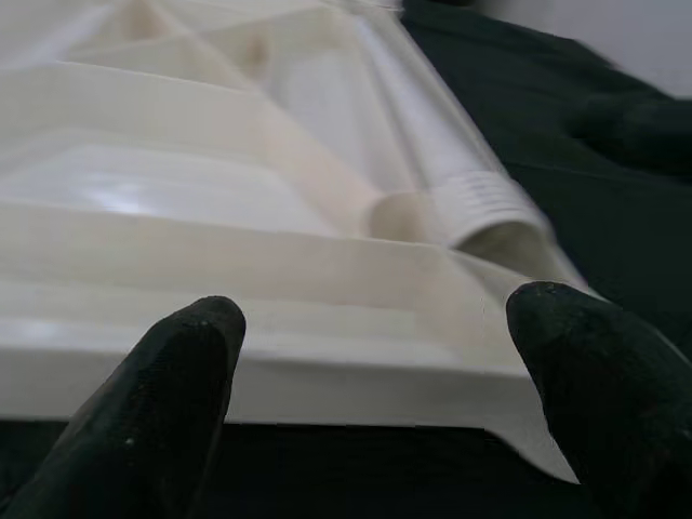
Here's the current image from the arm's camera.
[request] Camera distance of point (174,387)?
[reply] The distance from the camera to point (174,387) comes out to 6.9 centimeters.
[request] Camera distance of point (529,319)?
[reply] The distance from the camera to point (529,319) comes out to 9.0 centimeters.
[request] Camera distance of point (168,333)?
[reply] The distance from the camera to point (168,333) comes out to 7.3 centimeters.
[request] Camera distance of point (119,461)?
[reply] The distance from the camera to point (119,461) comes out to 5.7 centimeters.
